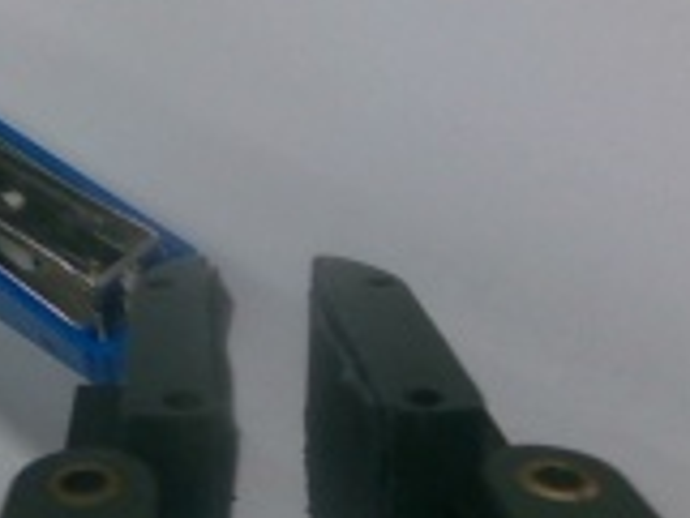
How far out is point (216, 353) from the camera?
0.284ft

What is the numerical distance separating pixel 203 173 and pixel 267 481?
0.238 ft

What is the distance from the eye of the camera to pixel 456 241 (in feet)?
0.646

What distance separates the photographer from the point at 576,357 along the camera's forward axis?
183 millimetres

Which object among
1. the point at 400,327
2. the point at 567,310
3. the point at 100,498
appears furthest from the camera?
the point at 567,310

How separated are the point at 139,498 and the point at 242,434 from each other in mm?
95

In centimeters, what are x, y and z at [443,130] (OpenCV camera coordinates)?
(2.1, -2.9, 21.7)

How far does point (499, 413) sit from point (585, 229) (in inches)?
1.99

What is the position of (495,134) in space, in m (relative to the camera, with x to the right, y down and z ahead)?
(0.032, -0.028, 0.219)

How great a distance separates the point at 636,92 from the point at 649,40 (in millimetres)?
21

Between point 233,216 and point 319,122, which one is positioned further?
point 319,122

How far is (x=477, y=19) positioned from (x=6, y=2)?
0.393 feet

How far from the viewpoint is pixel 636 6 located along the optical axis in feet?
0.841

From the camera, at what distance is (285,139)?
209 millimetres

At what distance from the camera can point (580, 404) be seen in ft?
0.579

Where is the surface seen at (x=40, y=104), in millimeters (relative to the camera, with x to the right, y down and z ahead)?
(-70, -36, 206)

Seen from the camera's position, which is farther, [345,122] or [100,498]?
[345,122]

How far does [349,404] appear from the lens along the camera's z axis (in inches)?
3.28

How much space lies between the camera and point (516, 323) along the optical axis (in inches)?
7.32

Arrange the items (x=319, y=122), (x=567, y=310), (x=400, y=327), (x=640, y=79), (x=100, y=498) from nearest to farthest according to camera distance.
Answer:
(x=100, y=498)
(x=400, y=327)
(x=567, y=310)
(x=319, y=122)
(x=640, y=79)

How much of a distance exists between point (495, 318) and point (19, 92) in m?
0.117

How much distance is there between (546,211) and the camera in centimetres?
20.6
